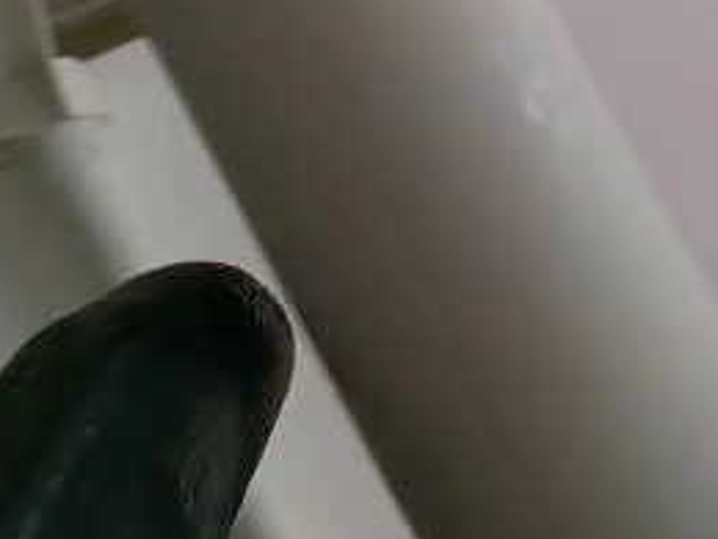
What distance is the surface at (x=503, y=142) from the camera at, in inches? 3.0 in
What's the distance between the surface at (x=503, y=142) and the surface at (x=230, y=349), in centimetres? 2.4 cm
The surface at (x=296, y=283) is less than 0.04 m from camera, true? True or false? false
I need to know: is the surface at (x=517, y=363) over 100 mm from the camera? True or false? false
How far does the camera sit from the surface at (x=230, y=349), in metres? 0.081 m
